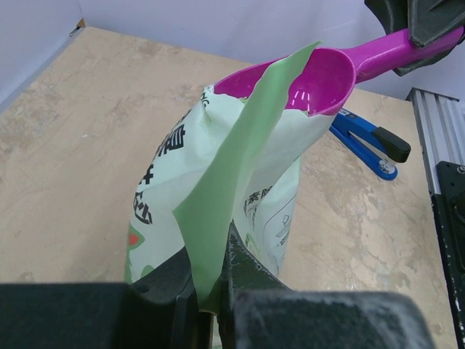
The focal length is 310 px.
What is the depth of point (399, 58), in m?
0.238
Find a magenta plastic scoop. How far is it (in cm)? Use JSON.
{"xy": [338, 68], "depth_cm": 23.1}
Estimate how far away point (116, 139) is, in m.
0.492
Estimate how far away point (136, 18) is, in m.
0.664
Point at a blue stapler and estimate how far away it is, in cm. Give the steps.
Pixel: (352, 129)
Endpoints: (358, 157), (378, 126)
Span in pixels = sqrt((378 - 358)**2 + (157 - 126)**2) = 37 px
Actual span ~ 6.0 cm
Depth = focal length * actual span / span in pixels = 310 * 6.0 / 37 = 50.3 cm
